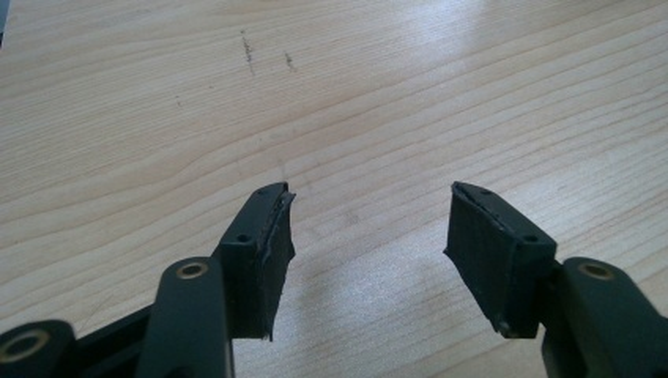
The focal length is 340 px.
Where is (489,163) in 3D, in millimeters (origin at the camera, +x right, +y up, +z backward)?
(67, 11, -148)

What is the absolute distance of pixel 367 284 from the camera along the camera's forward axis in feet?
0.420

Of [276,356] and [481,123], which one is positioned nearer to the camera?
[276,356]

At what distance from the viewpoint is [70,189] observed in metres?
0.163

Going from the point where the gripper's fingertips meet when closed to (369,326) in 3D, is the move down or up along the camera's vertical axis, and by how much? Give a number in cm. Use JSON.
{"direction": "down", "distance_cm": 4.1}

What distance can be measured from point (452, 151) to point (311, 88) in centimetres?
7.9

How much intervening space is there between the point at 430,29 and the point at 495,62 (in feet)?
0.136

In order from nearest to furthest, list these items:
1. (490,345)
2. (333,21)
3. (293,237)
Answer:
(490,345) < (293,237) < (333,21)

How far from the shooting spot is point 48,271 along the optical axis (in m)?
0.143

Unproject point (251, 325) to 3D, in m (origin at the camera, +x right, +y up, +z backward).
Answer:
(-0.018, -0.030, -0.074)

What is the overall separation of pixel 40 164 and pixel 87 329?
0.315 feet

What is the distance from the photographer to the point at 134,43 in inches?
8.34

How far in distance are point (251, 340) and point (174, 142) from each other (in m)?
0.104

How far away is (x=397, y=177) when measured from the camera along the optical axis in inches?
5.85

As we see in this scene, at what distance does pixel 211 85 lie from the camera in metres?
0.187

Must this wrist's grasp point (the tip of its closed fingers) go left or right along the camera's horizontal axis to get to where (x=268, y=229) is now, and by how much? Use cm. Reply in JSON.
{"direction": "left", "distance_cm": 2.5}

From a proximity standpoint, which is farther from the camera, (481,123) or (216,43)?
(216,43)

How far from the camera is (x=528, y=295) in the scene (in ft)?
0.237

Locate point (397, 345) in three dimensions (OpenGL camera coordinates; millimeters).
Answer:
(22, -54, -117)

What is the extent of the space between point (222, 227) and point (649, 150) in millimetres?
183

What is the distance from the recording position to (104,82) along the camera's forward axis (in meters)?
0.197

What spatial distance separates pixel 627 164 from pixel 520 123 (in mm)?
44

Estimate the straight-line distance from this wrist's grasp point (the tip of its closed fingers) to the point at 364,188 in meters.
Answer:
0.035

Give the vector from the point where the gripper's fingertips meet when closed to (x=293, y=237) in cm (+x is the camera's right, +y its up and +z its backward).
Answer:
(-2.6, -1.2, -2.6)

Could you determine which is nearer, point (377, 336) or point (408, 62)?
point (377, 336)

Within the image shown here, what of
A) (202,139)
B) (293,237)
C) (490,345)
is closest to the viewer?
(490,345)

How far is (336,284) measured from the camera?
0.129m
